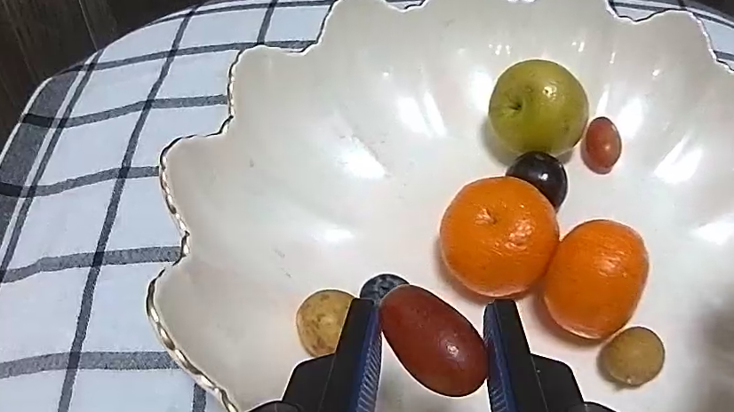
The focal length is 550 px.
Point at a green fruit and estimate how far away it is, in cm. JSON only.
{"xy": [538, 104], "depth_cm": 24.0}
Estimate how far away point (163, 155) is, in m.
0.177
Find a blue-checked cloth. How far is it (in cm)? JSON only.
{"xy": [39, 283], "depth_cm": 20.8}
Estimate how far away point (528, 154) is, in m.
0.240
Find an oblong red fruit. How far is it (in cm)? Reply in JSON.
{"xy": [434, 344], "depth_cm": 11.2}
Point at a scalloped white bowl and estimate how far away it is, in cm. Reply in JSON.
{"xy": [279, 139], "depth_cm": 23.1}
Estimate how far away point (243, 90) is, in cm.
21.9
